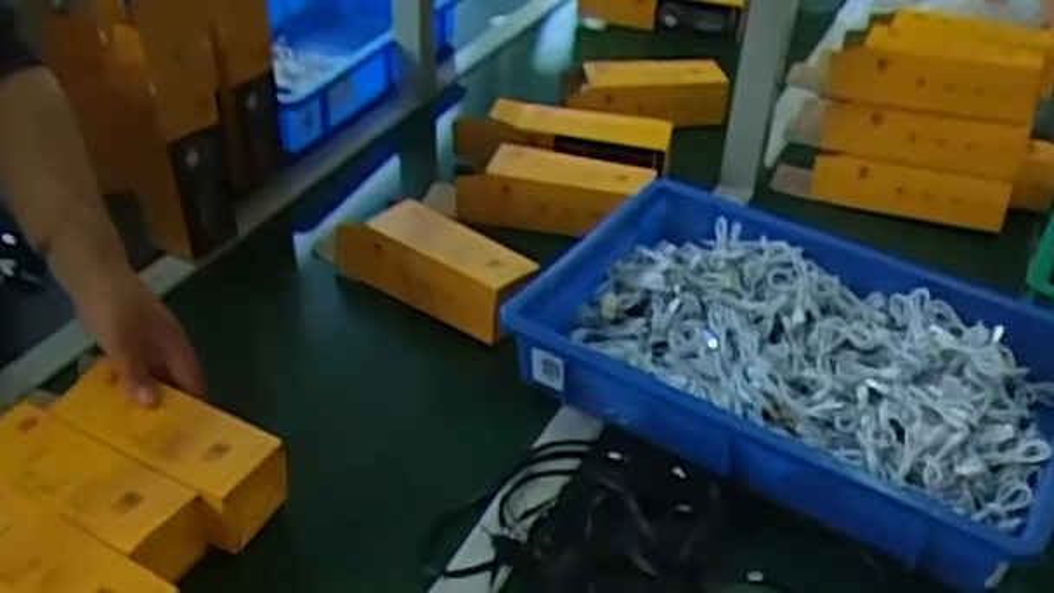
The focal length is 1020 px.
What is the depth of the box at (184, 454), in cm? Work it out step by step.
Edge pixels: (91, 365), (273, 514)
Physical span: about 17.5 cm
Span in pixels = sqrt((273 - 91)^2 + (514 - 365)^2) = 235 px
Distance from the camera = focal length * physical span / span in pixels = 1020 * 17.5 / 235 = 76.0 cm
